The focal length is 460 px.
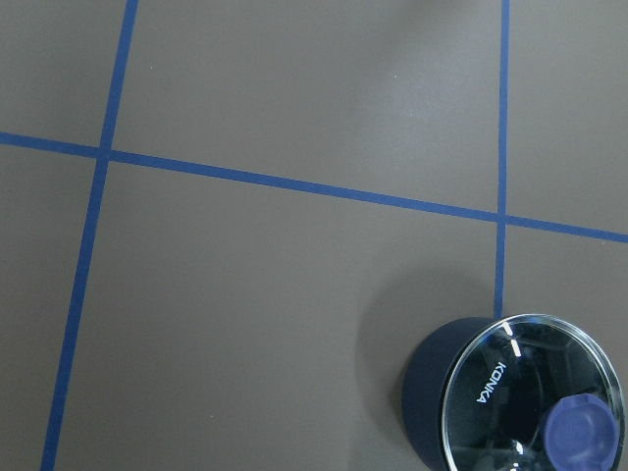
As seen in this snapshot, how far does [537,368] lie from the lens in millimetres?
414

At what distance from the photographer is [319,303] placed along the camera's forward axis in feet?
1.421

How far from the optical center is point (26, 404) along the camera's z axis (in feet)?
1.203

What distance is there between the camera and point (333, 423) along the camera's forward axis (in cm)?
42.2

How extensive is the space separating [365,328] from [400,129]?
208mm

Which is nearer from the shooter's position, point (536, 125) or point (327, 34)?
point (327, 34)

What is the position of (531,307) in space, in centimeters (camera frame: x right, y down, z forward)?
(23.2, 7.5, 48.6)

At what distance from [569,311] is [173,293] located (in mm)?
416

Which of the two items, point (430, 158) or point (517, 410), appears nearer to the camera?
point (517, 410)

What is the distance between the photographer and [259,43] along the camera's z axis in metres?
0.451

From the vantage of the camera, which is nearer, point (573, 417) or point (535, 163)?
point (573, 417)

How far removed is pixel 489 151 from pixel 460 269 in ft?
0.443

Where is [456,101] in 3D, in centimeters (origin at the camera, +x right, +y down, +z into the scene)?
(15.5, -14.8, 49.5)

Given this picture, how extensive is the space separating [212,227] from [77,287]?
12.4 centimetres

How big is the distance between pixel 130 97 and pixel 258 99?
0.118 metres

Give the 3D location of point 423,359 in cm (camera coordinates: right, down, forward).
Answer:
(10.1, 11.3, 42.2)

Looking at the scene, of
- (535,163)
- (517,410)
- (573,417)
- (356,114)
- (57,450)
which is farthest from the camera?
(535,163)

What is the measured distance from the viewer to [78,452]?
37.1cm

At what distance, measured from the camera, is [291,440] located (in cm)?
41.2

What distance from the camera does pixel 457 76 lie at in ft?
1.636

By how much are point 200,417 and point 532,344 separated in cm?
29.9

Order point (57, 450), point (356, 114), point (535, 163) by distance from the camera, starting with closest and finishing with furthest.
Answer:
point (57, 450), point (356, 114), point (535, 163)

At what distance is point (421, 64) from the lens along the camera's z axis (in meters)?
0.490
